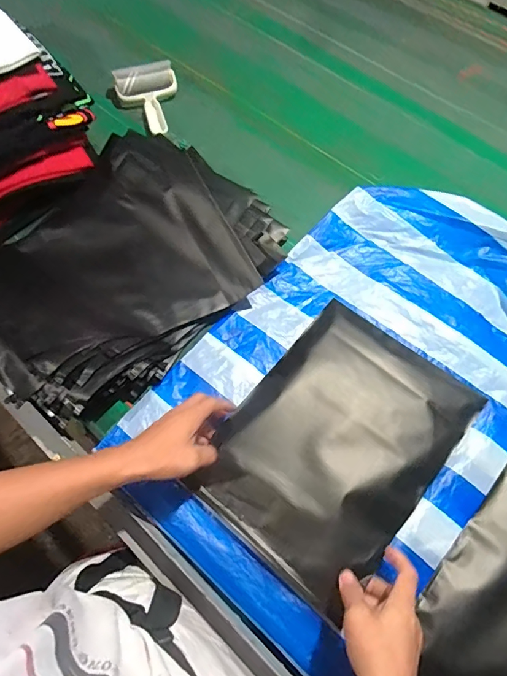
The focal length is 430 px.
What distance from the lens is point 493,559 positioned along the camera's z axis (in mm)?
503

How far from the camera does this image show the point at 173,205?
2.218ft

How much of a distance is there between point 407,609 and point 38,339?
1.708 ft

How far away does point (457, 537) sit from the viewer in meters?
0.520

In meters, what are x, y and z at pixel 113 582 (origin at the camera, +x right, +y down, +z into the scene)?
(-0.160, 0.280, 0.488)

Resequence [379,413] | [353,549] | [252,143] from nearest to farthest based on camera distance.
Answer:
[353,549] → [379,413] → [252,143]

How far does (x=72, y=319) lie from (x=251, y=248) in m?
0.273

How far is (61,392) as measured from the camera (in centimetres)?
53.9

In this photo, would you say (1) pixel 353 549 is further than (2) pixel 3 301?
No

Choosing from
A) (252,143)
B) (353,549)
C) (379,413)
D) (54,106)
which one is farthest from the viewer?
(252,143)

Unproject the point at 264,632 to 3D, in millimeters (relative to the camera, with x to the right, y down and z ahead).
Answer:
(13, 345, 500)

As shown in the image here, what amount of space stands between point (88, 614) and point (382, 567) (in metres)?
0.323

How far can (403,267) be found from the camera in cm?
66.7

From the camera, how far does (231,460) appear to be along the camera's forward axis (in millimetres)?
548

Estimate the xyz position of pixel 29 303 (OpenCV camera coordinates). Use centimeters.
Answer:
(-30.8, -4.7, 58.7)

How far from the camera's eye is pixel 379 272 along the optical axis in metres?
0.670

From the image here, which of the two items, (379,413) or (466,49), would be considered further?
(466,49)

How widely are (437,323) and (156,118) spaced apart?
63.1 cm

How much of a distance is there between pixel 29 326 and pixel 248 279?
30.2 centimetres

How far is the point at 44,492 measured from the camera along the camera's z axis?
16.35 inches

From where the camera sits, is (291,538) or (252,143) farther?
(252,143)

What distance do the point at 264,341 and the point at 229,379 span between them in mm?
78

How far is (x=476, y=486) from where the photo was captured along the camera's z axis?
21.43 inches
